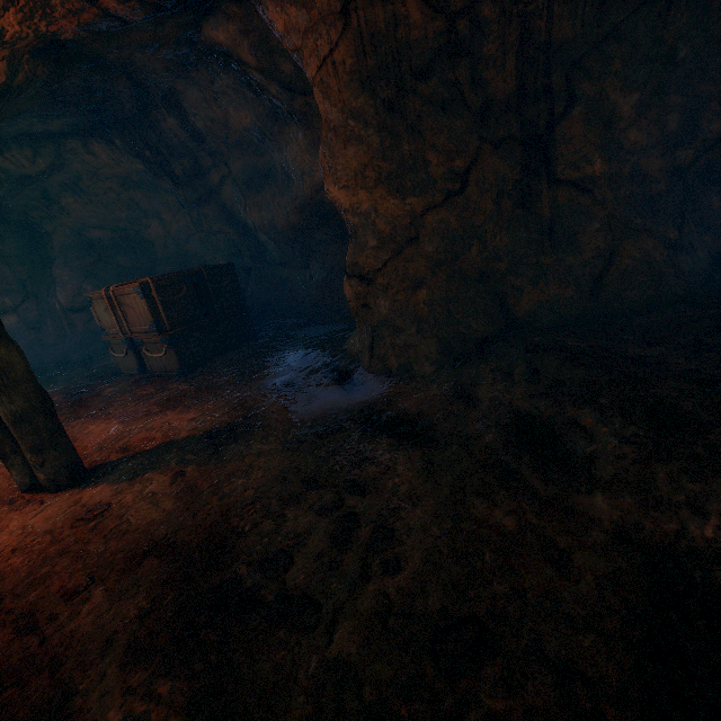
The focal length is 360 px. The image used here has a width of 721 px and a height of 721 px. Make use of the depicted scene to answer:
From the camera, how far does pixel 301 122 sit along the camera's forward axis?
6.29m

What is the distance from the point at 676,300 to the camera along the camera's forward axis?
15.4 ft

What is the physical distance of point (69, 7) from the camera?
160 inches

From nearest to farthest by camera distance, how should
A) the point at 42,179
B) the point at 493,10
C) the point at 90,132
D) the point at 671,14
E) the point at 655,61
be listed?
1. the point at 493,10
2. the point at 671,14
3. the point at 655,61
4. the point at 90,132
5. the point at 42,179

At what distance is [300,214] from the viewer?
25.4ft

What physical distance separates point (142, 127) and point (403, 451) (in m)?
9.36

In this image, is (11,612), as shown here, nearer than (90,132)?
Yes

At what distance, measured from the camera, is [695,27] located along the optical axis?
4832mm

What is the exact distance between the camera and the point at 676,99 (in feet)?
17.6

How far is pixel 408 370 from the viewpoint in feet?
14.1

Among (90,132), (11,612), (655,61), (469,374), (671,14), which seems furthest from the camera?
(90,132)

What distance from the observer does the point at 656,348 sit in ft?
12.4

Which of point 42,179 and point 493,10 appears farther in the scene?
point 42,179

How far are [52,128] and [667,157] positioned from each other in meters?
11.9

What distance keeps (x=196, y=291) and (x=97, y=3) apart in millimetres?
3965

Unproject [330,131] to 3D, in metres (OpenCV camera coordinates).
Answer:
(-0.36, -2.75, 4.32)

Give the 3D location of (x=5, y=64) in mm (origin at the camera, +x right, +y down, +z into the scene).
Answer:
(-4945, -4114, 5016)

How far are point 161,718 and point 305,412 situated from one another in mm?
2675

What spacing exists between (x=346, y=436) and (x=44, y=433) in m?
2.87

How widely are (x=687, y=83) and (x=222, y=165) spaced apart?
29.4ft

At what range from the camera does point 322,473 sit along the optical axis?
2.99 m

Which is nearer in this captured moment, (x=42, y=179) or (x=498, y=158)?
(x=498, y=158)

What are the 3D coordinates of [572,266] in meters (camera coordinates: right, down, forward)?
(3.04, -1.35, 5.16)
